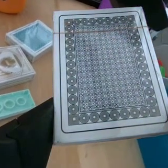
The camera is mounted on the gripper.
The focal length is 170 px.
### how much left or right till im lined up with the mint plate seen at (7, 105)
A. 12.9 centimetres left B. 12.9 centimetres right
A.

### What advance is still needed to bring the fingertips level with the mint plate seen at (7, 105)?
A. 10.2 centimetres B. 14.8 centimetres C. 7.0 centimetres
A.

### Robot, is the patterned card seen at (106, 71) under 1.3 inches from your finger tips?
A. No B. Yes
B.

